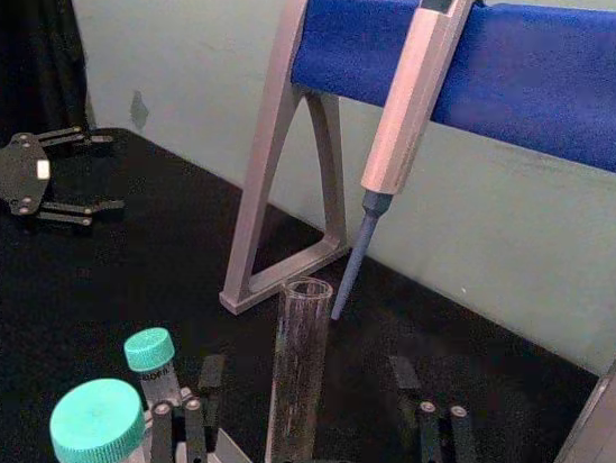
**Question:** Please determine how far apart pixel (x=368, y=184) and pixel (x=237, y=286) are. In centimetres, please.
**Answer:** About 18.5 centimetres.

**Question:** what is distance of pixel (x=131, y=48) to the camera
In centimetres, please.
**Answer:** About 71.6 centimetres.

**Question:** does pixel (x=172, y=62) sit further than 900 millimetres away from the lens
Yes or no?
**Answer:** No.

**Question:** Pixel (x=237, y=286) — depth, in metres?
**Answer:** About 0.400 metres.

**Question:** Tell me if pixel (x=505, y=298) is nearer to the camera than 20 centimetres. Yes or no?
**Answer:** No.

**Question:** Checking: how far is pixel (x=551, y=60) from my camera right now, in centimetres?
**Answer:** About 22.5 centimetres.

